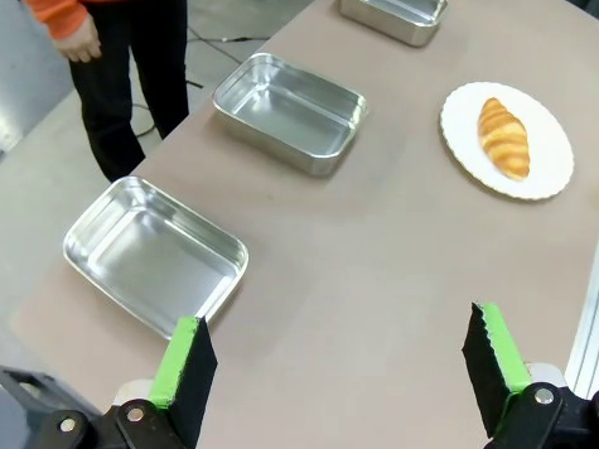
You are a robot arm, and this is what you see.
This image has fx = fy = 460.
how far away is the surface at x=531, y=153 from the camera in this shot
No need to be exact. The camera is 63cm from the surface at x=531, y=153.
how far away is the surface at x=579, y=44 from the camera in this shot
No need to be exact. The camera is 81cm from the surface at x=579, y=44.
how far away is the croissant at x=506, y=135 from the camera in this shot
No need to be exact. The camera is 59cm from the croissant at x=506, y=135.
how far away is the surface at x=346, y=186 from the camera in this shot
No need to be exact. The camera is 58cm from the surface at x=346, y=186.
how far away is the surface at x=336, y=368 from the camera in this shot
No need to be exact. The camera is 47cm from the surface at x=336, y=368.
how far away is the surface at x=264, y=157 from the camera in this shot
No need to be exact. The camera is 59cm from the surface at x=264, y=157.
